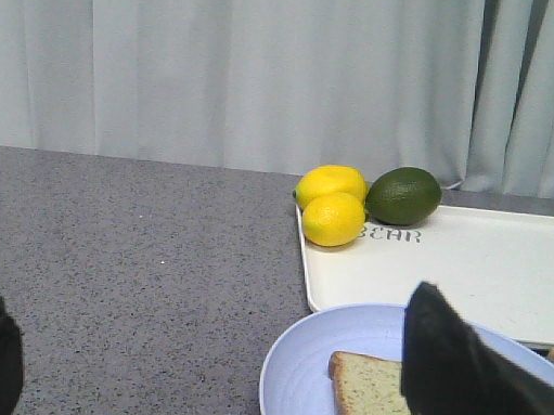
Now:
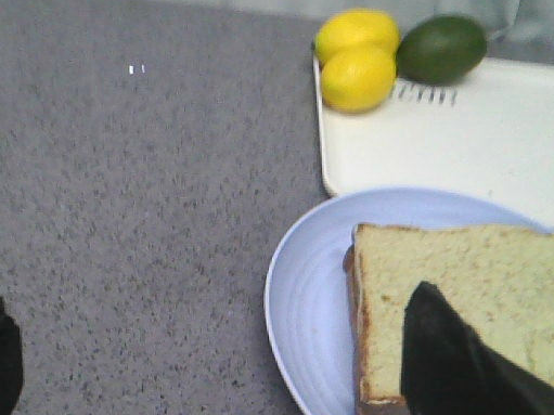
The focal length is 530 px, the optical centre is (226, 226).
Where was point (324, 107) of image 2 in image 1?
[306, 243]
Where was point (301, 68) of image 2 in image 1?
[286, 214]
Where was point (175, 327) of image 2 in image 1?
out of view
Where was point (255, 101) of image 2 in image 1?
[247, 239]
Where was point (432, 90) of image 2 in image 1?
[398, 231]
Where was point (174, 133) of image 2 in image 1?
[177, 266]
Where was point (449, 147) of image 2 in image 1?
[417, 276]
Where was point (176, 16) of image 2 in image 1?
[178, 175]
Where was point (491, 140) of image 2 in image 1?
[453, 269]
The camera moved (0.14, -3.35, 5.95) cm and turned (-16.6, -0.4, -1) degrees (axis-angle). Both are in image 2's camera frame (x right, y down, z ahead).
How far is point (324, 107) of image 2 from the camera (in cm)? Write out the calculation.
Match in image 1: (306, 243)
Lens distortion: small
Without the rotation = (306, 243) rotated by (16.6, 0.4, 1) degrees = (314, 88)
Parallax in y = 88 - 107 = -19 px
Pixels from centre = 88 - 226 = -138 px
Depth = (focal length * move down - pixels from centre * move ahead) / parallax = (530 * (-3.35) - (-138) * 5.95) / (-19) = (-1775.5 - (-821.1)) / (-19) = -954.4 / (-19) = 50.2 cm
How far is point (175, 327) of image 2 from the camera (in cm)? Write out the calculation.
Match in image 1: out of view, so can't triangulate
Depth ~ 31.0 cm
